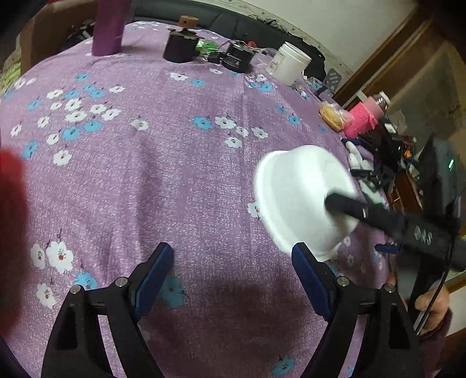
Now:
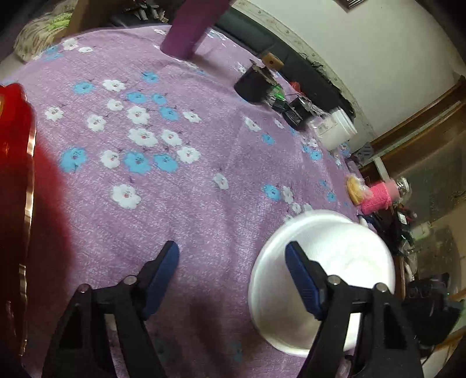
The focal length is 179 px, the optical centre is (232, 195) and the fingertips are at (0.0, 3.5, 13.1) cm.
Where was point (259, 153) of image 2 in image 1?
[186, 95]
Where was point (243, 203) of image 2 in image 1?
[166, 136]
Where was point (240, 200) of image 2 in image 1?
[162, 134]
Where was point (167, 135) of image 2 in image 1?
[95, 108]
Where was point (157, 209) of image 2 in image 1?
[83, 158]
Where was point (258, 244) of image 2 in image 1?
[184, 169]
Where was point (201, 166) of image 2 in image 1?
[120, 118]
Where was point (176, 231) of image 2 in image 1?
[98, 170]
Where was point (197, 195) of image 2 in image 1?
[116, 139]
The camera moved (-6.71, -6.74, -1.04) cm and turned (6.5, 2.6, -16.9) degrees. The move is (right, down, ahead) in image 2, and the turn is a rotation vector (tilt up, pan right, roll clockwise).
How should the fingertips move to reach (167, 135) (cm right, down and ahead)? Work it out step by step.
Match in image 1: (95, 108)
Lens distortion: too large to triangulate
Depth by eye: about 15.5 cm
Right of the camera: about -6.1 cm
Down from the camera: about -5.7 cm
Offset = (right, down, depth) - fingertips = (-6.1, -5.7, 15.5) - (0.0, 3.5, 13.1) = (-6.1, -9.2, 2.4) cm
Between the fingers? no
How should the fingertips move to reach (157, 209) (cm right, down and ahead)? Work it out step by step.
Match in image 1: (83, 158)
Lens distortion: too large to triangulate
Depth by eye: about 12.4 cm
Right of the camera: about -5.5 cm
Down from the camera: about 1.0 cm
Offset = (right, down, depth) - fingertips = (-5.5, 1.0, 12.4) - (0.0, 3.5, 13.1) = (-5.5, -2.5, -0.7) cm
Between the fingers? no
